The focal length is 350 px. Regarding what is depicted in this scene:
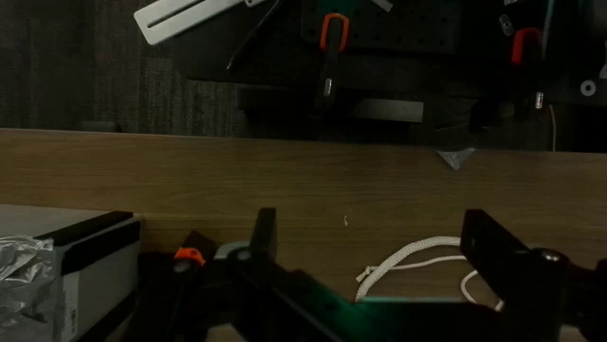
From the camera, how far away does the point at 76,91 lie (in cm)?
118.5

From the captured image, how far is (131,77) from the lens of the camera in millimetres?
1189

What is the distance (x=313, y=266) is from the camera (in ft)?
1.774

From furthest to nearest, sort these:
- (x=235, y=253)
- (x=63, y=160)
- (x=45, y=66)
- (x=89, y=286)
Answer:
(x=45, y=66) → (x=63, y=160) → (x=89, y=286) → (x=235, y=253)

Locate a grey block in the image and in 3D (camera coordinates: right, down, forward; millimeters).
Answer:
[104, 285], at (-241, 134, 417)

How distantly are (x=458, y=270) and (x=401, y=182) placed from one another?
0.167m

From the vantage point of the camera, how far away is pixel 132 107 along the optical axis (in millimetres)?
1191

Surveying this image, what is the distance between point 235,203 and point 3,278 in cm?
27.9

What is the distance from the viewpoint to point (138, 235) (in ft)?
1.655

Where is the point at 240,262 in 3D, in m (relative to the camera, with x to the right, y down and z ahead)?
(-0.020, 0.028, 0.110)

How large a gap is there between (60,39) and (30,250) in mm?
1168

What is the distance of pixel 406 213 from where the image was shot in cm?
54.3

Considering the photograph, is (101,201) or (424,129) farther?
(424,129)

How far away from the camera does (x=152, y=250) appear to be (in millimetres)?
526

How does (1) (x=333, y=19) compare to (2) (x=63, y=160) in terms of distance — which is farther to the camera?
(2) (x=63, y=160)

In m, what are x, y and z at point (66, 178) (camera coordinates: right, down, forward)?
(-0.353, 0.008, 0.515)

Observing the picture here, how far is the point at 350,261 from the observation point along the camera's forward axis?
1.781ft

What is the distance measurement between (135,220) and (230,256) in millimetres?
440
